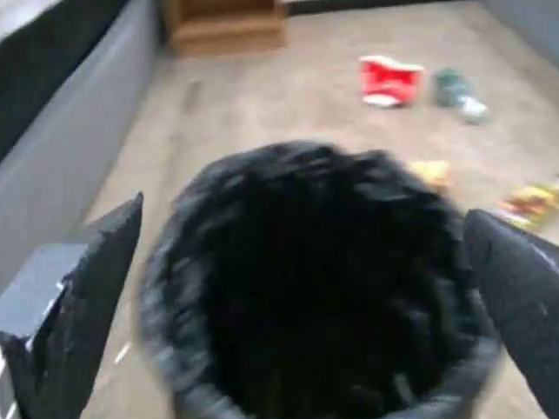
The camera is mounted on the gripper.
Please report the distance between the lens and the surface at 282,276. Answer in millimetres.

454 millimetres

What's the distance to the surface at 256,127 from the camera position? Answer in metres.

1.120 metres

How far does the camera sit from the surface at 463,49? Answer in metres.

1.416 metres

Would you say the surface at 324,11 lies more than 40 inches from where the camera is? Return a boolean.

True

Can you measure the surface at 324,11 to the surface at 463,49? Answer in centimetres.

61.0 centimetres

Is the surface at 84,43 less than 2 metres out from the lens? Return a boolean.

True

